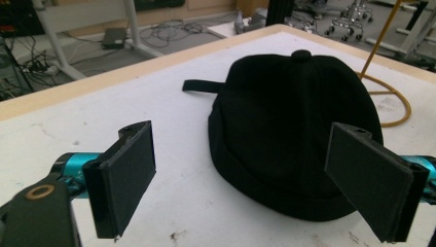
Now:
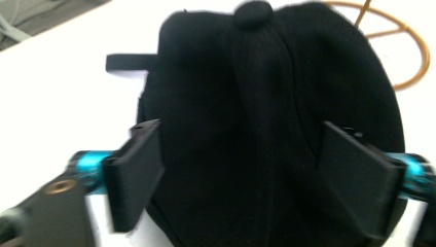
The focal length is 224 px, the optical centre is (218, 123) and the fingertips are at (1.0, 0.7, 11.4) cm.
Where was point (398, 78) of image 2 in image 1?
[387, 119]
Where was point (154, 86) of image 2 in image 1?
[227, 96]
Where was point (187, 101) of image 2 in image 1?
[250, 105]
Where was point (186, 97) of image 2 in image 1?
[249, 101]
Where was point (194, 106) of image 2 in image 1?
[254, 108]
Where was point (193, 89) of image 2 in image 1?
[255, 98]
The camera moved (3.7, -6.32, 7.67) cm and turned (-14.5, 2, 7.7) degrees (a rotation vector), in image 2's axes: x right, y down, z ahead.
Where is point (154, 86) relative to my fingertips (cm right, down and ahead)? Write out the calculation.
Match in image 1: (227, 96)
Lens distortion: small
With the camera's turn undone = (227, 96) rotated by (14.5, -2, -7.7) degrees = (212, 35)
Parallax in x = 212 - 154 = 58 px
Pixels from centre = 212 - 218 = -6 px
Depth = (focal length * move right - pixels from centre * move ahead) / parallax = (224 * 3.7 - (-6) * 7.67) / 58 = (828.8 - (-46.02)) / 58 = 874.82 / 58 = 15.1 cm
Right of the camera = (x - centre x) * depth / focal length = (154 - 218) * 15.1 / 224 = -4.3 cm
Down from the camera = (y - centre y) * depth / focal length = (86 - 123) * 15.1 / 224 = -2.5 cm
From the fingertips = (right, down, depth) - fingertips = (-4.3, -2.5, 15.1) - (1.0, 0.7, 11.4) = (-5.3, -3.2, 3.7) cm
Is that point where the fingertips would close? no
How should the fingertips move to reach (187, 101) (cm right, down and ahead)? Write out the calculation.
Match in image 1: (250, 105)
Lens distortion: small
With the camera's turn undone = (250, 105) rotated by (14.5, -2, -7.7) degrees = (237, 42)
Parallax in y = 42 - 101 = -59 px
Pixels from centre = 42 - 123 = -81 px
Depth = (focal length * move down - pixels from centre * move ahead) / parallax = (224 * (-6.32) - (-81) * 7.67) / (-59) = (-1415.68 - (-621.27)) / (-59) = -794.41 / (-59) = 13.5 cm
Right of the camera = (x - centre x) * depth / focal length = (187 - 218) * 13.5 / 224 = -1.9 cm
Down from the camera = (y - centre y) * depth / focal length = (101 - 123) * 13.5 / 224 = -1.3 cm
From the fingertips = (right, down, depth) - fingertips = (-1.9, -1.3, 13.5) - (1.0, 0.7, 11.4) = (-2.9, -2.0, 2.1) cm
Is that point where the fingertips would close? no
